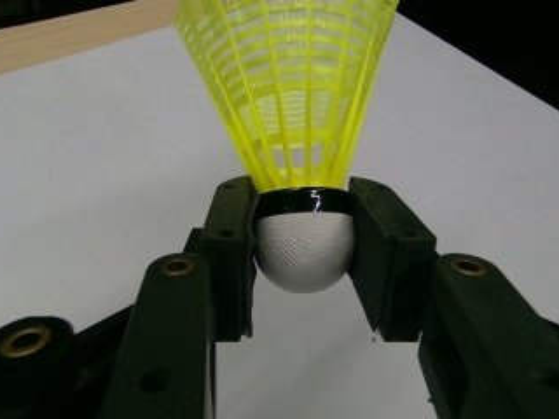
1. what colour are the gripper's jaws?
they're a very dark colour, pretty much black.
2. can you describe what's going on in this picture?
a gripper with two dark jaws is holding a shuttlecock by its rounded base, with the skirt pointing away from the camera. behind it is a plain, pale surface with a strip of light wood at the top left and a dark area at the top right.
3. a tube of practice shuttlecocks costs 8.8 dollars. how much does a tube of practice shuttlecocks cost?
a tube costs 8.8 dollars.
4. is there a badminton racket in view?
no, there's no racket in view.
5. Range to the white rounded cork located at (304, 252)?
Roughly 8.0 cm
